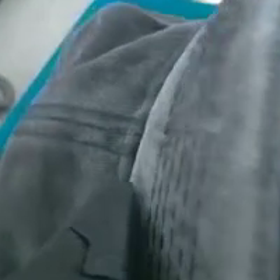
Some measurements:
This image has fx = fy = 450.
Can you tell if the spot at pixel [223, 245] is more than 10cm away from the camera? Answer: no
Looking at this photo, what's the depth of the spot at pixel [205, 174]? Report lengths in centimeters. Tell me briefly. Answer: The camera sees the spot at pixel [205, 174] at a depth of 7.8cm.
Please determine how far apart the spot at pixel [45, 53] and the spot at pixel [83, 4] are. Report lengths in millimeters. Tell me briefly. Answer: The distance separating the spot at pixel [45, 53] and the spot at pixel [83, 4] is roughly 268mm.
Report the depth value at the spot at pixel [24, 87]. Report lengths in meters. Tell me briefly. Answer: The depth of the spot at pixel [24, 87] is 1.798m.
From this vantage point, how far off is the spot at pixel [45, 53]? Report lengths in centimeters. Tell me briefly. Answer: The spot at pixel [45, 53] has a depth from the camera of 183.1cm.
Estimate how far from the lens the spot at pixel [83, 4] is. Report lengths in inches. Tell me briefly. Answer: The depth of the spot at pixel [83, 4] is 73.8in.
